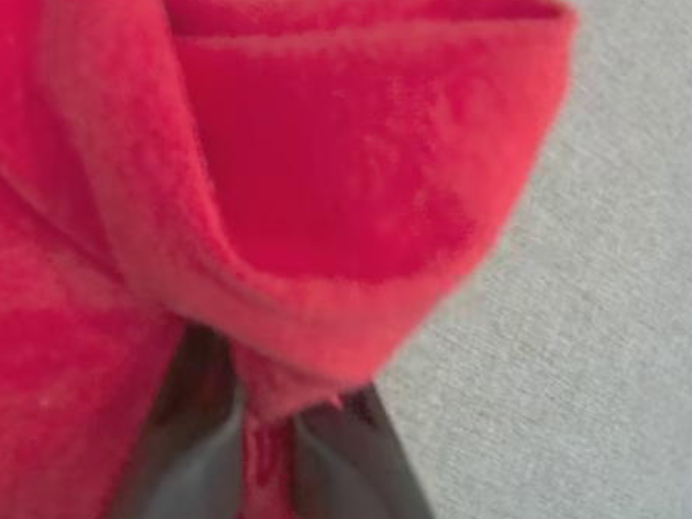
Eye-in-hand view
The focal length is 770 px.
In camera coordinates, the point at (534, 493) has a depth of 253 mm.
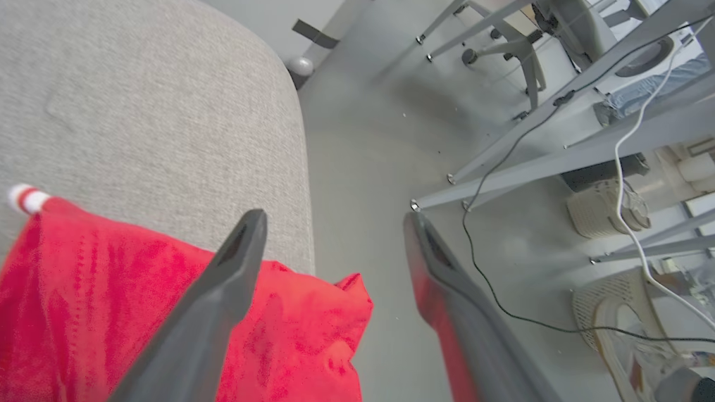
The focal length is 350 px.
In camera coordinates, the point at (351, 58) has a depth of 1130 mm.
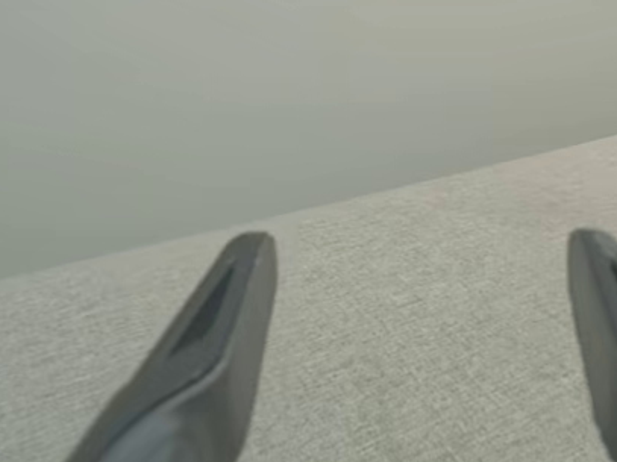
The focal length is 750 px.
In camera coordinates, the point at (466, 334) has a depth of 253 mm.
